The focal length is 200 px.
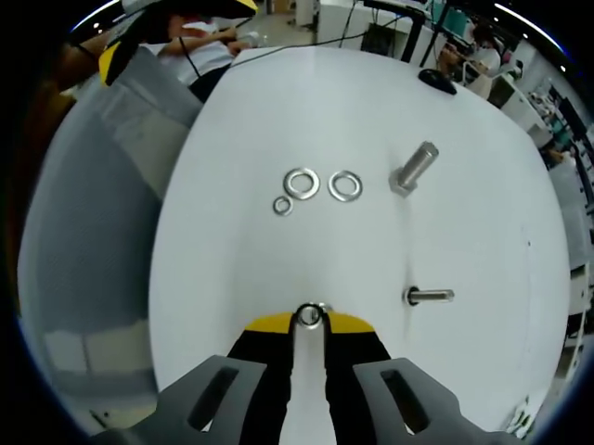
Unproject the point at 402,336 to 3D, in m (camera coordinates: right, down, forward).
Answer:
(0.093, 0.103, 0.148)

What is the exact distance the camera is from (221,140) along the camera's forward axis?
21.5 cm

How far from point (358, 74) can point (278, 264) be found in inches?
13.86

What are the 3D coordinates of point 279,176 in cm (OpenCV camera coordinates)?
(-2.4, -5.1, 19.7)

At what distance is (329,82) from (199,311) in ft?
1.19

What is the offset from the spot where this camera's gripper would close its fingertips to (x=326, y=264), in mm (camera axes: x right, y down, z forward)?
(16, -29, 44)

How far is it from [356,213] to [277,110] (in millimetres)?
173

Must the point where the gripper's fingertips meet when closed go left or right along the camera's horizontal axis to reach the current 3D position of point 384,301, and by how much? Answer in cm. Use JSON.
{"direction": "right", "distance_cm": 7.0}

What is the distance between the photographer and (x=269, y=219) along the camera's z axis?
18.2 cm

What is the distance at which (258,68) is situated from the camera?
10.98 inches

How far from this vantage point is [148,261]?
0.18 meters

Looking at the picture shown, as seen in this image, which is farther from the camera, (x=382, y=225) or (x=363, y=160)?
(x=363, y=160)

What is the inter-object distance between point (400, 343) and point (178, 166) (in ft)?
1.04

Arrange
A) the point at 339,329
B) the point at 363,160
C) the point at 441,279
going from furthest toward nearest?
the point at 363,160, the point at 441,279, the point at 339,329

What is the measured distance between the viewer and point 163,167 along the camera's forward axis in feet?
0.68

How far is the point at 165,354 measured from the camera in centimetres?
13.6

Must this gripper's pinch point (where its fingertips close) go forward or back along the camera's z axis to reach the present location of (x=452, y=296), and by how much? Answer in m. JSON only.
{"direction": "back", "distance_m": 0.023}

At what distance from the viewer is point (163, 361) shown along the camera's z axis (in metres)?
0.13

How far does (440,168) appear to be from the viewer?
0.21 m

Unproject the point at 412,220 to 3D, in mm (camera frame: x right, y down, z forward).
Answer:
(114, -7, 183)

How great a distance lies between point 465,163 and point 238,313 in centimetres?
35.7

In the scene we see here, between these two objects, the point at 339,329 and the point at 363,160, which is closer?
the point at 339,329

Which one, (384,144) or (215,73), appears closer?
(384,144)

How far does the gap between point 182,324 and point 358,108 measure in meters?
0.34

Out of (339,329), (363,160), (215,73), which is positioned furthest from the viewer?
(215,73)

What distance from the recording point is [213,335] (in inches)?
5.81

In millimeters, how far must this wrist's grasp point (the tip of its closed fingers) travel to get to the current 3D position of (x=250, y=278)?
67
